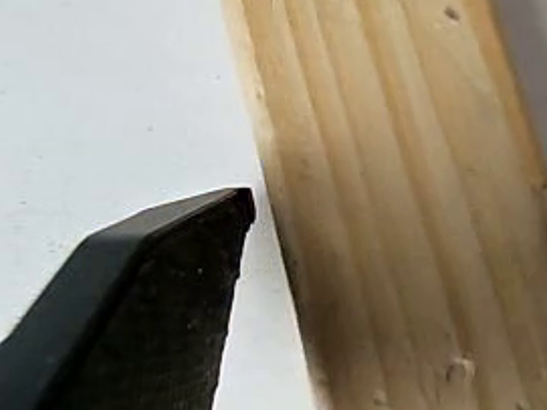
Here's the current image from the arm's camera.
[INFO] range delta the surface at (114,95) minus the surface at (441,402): 4.2 cm
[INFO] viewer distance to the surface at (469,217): 9.1 cm
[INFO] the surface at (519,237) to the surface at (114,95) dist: 7.9 cm
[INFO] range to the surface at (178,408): 7.9 cm
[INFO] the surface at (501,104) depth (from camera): 8.5 cm
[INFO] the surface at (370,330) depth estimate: 8.8 cm
